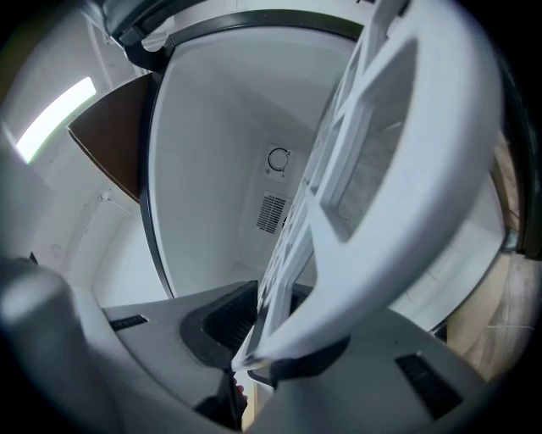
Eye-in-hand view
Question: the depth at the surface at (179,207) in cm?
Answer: 11.2 centimetres

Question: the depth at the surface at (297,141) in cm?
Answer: 21.1 centimetres

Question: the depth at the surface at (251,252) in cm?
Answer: 34.0 centimetres

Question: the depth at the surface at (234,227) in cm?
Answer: 27.5 centimetres

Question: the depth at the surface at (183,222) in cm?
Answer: 12.4 centimetres

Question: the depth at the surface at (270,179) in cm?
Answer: 25.7 centimetres

